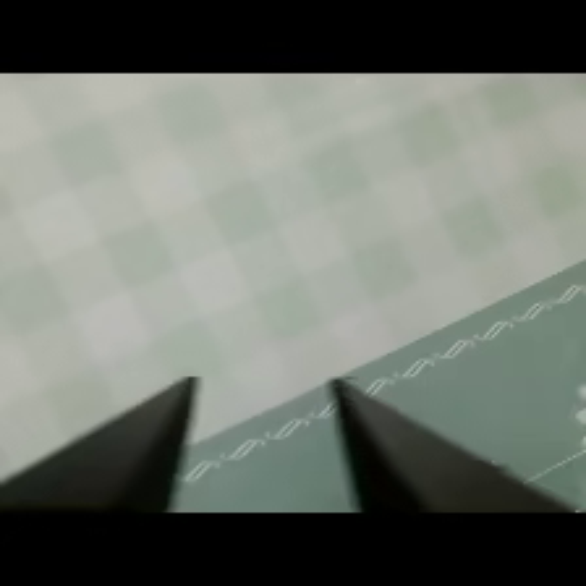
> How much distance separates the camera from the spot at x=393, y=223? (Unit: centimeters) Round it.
It's roughly 47 centimetres from the lens.
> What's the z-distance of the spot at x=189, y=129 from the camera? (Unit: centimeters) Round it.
Its depth is about 44 centimetres.
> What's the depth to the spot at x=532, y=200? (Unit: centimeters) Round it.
It's about 49 centimetres away.
